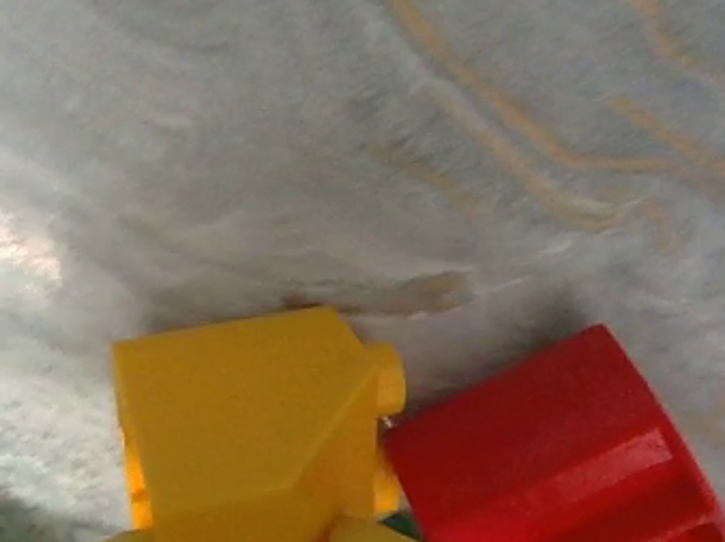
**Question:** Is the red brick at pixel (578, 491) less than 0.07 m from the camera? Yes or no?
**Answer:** no

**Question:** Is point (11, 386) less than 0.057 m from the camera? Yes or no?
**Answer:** no

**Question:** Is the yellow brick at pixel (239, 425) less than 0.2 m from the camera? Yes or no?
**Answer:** yes

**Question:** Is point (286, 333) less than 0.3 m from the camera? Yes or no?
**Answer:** yes

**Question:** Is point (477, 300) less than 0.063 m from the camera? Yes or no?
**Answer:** no

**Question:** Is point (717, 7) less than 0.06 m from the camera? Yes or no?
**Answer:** no

